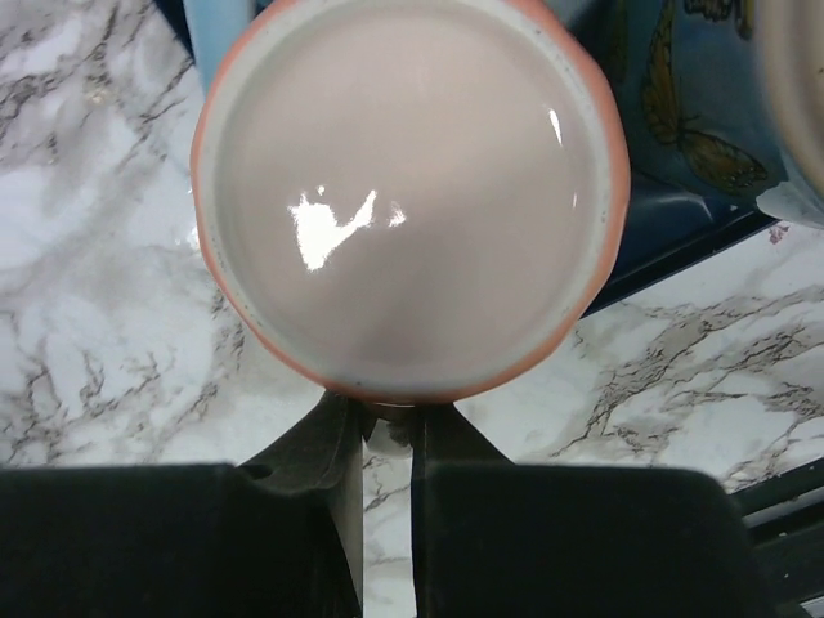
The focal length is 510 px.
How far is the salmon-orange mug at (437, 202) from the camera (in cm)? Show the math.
True size: about 7.3 cm
Edge pixels: (196, 202), (626, 202)
Apparent size = 626 - 196 = 430 px
Depth = focal length * true size / apparent size = 510 * 7.3 / 430 = 8.7 cm
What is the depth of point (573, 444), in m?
0.227
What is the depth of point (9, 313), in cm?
22.5
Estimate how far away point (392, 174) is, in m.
0.081
